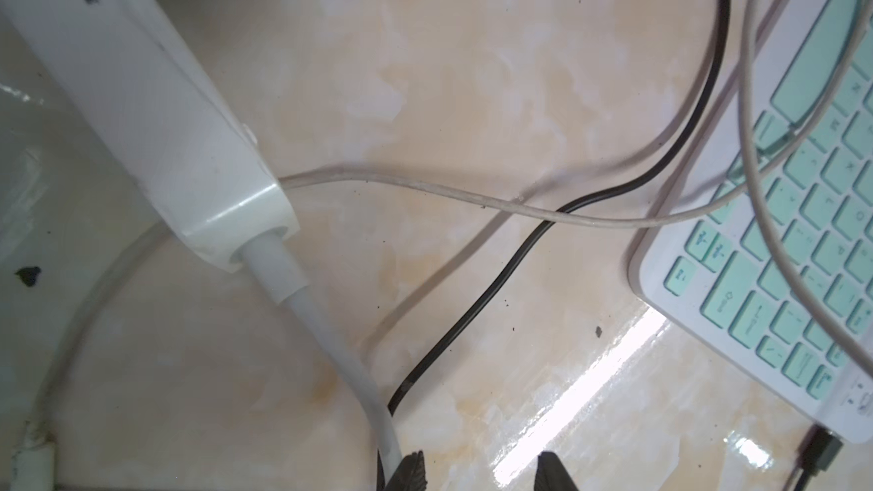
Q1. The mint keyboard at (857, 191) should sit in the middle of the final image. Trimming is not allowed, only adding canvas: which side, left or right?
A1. Right.

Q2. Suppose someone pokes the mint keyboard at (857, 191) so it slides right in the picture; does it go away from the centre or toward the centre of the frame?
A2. Away from the centre.

